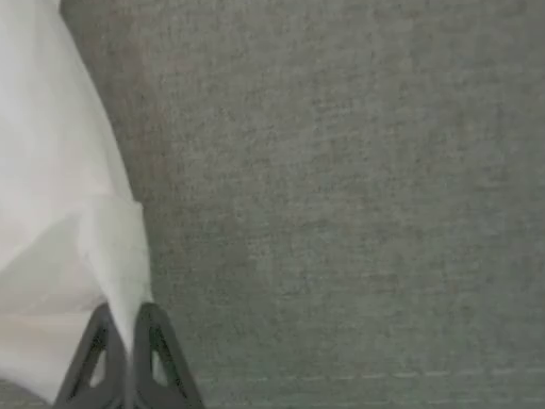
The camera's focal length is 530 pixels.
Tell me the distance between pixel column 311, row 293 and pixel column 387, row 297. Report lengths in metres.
0.016
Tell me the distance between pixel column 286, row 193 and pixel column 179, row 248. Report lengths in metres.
0.029
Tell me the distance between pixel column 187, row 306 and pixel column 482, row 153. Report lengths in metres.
0.071
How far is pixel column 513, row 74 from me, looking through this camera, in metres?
0.120
